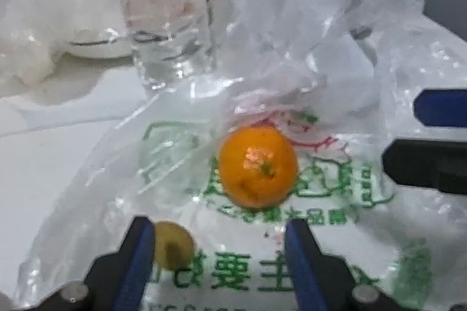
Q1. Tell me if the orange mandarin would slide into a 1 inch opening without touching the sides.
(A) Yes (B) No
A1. (B)

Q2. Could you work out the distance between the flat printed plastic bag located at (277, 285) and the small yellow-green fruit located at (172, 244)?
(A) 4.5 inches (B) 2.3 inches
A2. (B)

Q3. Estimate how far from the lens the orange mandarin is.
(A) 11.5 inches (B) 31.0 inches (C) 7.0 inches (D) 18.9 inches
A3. (C)

